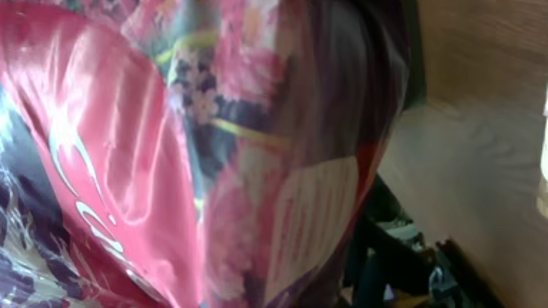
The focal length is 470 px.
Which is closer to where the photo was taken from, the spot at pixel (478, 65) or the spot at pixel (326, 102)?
spot at pixel (326, 102)
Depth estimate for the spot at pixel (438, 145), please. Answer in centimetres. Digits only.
58.1
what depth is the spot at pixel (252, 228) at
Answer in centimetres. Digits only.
7.1
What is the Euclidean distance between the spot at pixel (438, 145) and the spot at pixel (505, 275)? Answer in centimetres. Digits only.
16.5
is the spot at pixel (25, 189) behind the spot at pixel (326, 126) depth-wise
Yes.
